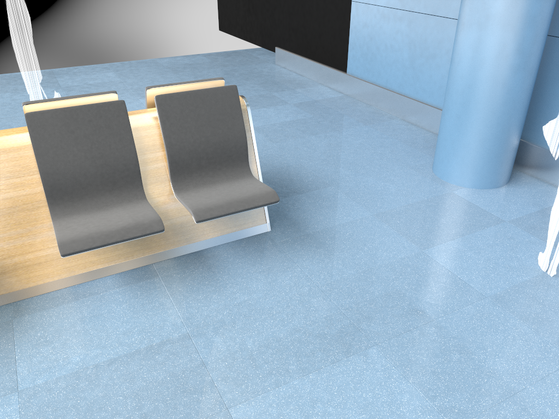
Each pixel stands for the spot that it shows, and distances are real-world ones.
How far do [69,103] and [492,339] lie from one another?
2.49 meters

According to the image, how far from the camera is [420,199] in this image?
3.50m

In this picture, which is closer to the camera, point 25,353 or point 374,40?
point 25,353

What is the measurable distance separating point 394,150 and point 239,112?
6.27ft

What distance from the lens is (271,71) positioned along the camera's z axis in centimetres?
682

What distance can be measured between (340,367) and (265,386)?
1.13ft

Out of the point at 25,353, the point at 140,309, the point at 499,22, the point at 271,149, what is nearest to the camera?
the point at 25,353

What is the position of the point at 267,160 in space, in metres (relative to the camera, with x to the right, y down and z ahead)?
(-0.10, -0.42, 4.11)

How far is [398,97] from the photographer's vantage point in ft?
16.4

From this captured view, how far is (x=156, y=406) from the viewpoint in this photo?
76.9 inches

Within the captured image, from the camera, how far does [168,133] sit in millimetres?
2701

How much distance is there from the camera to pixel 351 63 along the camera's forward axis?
5.63 m

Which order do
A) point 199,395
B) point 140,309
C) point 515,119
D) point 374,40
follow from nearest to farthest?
point 199,395 < point 140,309 < point 515,119 < point 374,40

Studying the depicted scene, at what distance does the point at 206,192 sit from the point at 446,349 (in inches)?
58.8

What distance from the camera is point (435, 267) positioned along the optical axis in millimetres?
2780

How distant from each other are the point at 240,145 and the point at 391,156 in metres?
1.77

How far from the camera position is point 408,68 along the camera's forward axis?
15.9 feet

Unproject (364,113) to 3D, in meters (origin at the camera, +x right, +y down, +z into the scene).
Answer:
(0.91, -1.04, 5.22)

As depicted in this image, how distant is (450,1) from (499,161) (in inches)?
62.9

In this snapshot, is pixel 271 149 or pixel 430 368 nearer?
pixel 430 368

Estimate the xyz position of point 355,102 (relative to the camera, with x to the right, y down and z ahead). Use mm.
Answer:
(875, -1232, 5560)

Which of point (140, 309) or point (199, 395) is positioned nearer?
point (199, 395)

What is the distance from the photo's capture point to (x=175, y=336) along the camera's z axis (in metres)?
2.30
